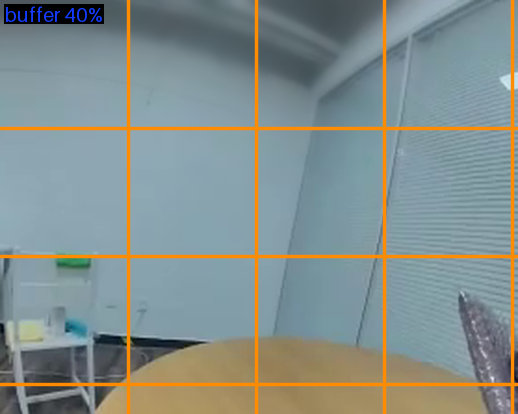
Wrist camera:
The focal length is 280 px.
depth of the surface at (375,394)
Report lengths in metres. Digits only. 0.48
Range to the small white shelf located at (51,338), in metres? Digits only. 1.10
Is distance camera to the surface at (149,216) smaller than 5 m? Yes
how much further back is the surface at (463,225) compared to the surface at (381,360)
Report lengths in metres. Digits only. 0.14
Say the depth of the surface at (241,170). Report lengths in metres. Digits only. 2.43
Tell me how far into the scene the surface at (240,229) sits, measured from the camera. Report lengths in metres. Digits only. 2.34
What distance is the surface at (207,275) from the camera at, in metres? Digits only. 2.23
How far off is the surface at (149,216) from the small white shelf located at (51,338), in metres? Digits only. 1.22
